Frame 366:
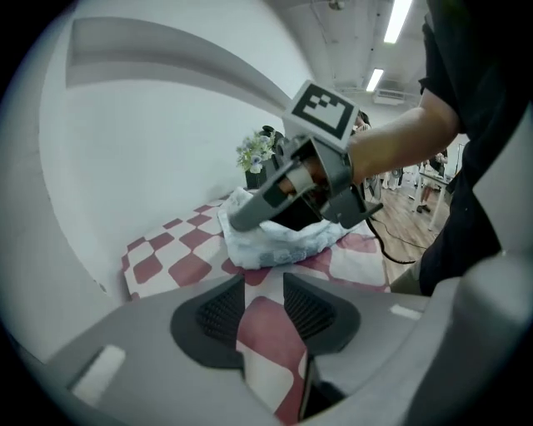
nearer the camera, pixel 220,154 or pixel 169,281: pixel 169,281
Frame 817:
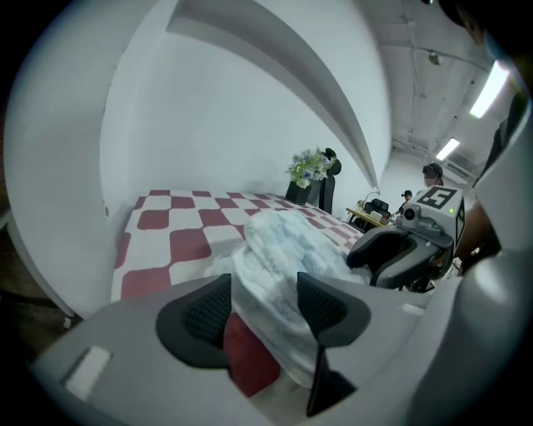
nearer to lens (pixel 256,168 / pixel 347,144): pixel 256,168
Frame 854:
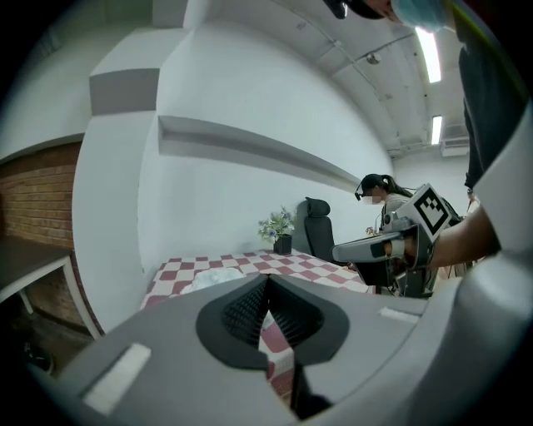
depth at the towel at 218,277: 0.295 m
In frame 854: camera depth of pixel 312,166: 1.128 m
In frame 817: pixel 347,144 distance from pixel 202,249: 1.554 m
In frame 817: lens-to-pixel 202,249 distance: 0.193 m
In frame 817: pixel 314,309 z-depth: 0.065 m
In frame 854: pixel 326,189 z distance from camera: 1.252 m
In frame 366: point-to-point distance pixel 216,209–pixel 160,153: 0.317 m
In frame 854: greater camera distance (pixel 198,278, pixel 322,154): pixel 322,154
